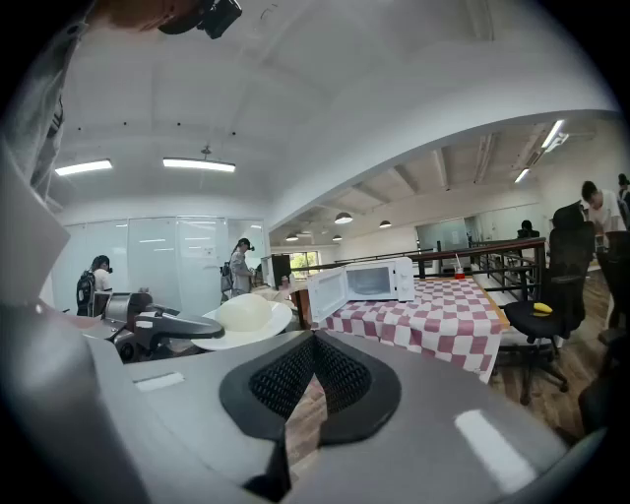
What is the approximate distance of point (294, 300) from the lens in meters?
2.602

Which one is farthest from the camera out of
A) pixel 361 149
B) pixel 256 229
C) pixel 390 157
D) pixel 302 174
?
pixel 256 229

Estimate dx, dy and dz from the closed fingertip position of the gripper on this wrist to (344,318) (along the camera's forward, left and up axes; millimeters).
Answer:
(705, -174, -320)

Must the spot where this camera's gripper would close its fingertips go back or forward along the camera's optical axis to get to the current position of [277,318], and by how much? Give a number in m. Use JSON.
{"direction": "forward", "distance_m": 0.124}

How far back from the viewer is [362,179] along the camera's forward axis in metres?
1.969

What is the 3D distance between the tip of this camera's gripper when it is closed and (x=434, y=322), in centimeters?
67.5

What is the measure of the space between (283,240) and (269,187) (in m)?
2.173

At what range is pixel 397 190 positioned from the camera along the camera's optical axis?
5.062 meters

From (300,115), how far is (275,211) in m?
2.196

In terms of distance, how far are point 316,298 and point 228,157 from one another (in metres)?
3.618

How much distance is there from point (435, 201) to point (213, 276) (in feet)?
23.768

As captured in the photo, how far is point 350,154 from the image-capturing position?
1.902 metres

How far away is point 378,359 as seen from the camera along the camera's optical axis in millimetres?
66

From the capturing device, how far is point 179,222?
98.60 inches

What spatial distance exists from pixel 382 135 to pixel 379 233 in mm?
4825

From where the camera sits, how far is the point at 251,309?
0.208m

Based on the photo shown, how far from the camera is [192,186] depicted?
2.636 meters

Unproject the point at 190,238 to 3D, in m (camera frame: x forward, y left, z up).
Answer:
(2.650, 2.680, 0.326)

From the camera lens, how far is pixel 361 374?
2.40 inches

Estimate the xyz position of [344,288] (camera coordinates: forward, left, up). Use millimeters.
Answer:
(980, -195, -237)

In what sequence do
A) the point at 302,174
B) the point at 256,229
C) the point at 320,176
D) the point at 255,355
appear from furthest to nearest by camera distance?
1. the point at 256,229
2. the point at 302,174
3. the point at 320,176
4. the point at 255,355

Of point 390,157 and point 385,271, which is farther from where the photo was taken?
point 390,157

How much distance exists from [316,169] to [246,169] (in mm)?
2029

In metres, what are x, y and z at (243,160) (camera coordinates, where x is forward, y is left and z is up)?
(2.946, 1.664, 2.166)

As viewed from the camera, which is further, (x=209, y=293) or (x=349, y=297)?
(x=209, y=293)

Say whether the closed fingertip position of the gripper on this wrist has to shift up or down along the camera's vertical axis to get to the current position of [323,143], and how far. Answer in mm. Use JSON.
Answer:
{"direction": "up", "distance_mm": 1985}

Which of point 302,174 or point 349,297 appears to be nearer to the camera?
point 349,297
